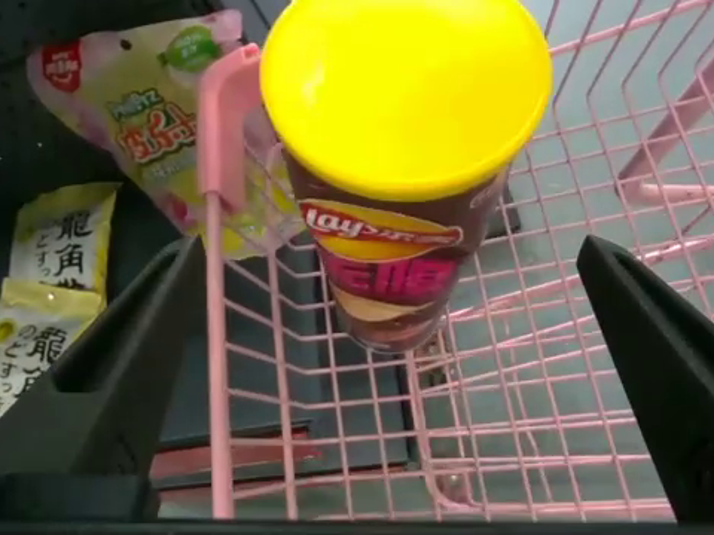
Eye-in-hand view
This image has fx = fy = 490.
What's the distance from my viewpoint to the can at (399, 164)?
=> The depth is 4in.
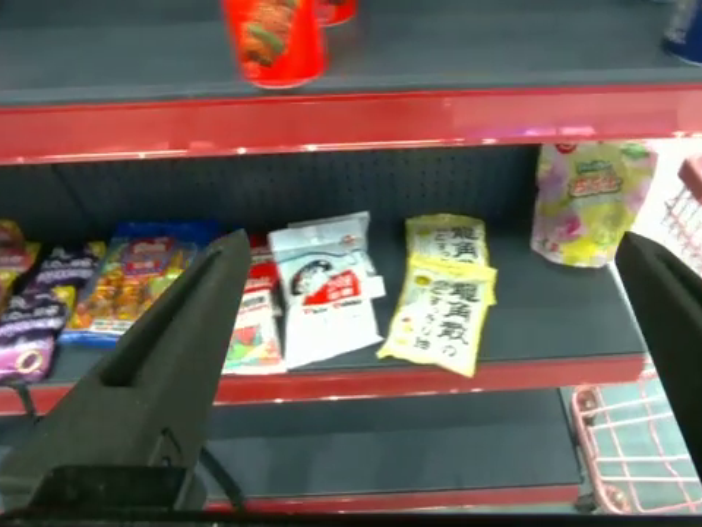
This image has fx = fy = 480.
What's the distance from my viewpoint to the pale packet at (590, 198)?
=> The depth is 27in.
